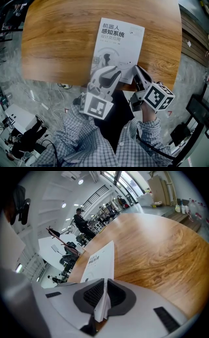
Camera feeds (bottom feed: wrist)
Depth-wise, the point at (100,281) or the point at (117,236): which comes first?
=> the point at (100,281)
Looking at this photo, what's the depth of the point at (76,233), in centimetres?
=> around 500.0 cm
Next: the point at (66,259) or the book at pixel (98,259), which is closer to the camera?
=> the book at pixel (98,259)
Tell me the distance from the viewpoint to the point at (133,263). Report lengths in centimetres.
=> around 11.0 cm
